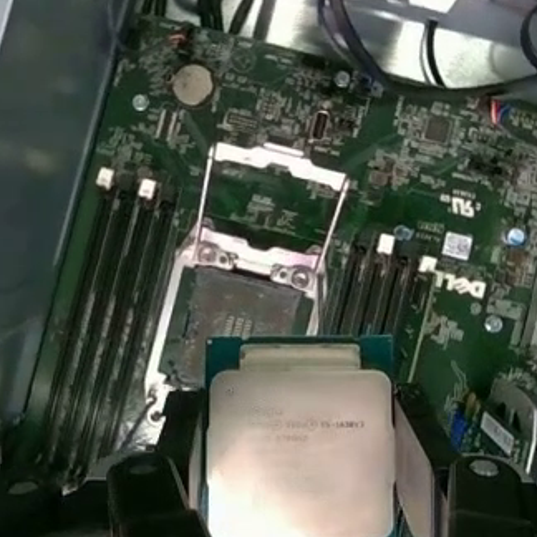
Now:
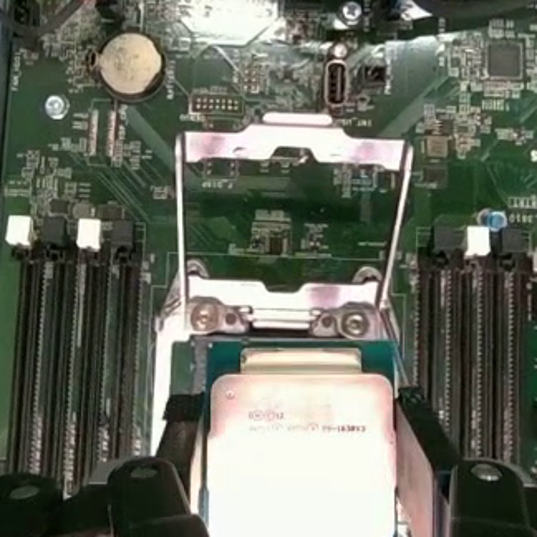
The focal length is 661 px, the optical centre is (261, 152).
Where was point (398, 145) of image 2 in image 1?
[342, 178]
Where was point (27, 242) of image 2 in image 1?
[108, 186]
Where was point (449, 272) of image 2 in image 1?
[367, 260]
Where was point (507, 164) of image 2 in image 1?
[423, 199]
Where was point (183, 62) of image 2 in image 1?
[226, 89]
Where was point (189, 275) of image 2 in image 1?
[203, 227]
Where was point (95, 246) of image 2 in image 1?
[149, 196]
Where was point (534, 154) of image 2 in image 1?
[442, 197]
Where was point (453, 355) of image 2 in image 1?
[358, 312]
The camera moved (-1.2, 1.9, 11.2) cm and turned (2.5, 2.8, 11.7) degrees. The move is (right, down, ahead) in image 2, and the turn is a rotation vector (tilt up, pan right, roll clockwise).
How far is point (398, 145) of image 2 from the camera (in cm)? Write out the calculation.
In image 1: (342, 178)
Lens distortion: small
Corrected for the turn = (342, 178) rotated by (-2.5, -2.8, -11.7) degrees = (316, 193)
Shift in x = 316 - 398 = -82 px
Pixels from centre = 316 - 261 = 55 px
Depth = (focal length * move right - pixels from centre * move ahead) / shift = (661 * (-1.2) - 55 * 11.2) / (-82) = (-793.2 - 616) / (-82) = -1409.2 / (-82) = 17.2 cm
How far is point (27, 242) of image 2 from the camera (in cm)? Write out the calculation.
In image 1: (108, 186)
Lens distortion: small
Corrected for the turn = (108, 186) rotated by (-2.5, -2.8, -11.7) degrees = (86, 250)
Shift in x = 86 - 27 = 59 px
Pixels from centre = 86 - 261 = -175 px
Depth = (focal length * move right - pixels from centre * move ahead) / shift = (661 * (-1.2) - (-175) * 11.2) / 59 = (-793.2 - (-1960)) / 59 = 1166.8 / 59 = 19.8 cm
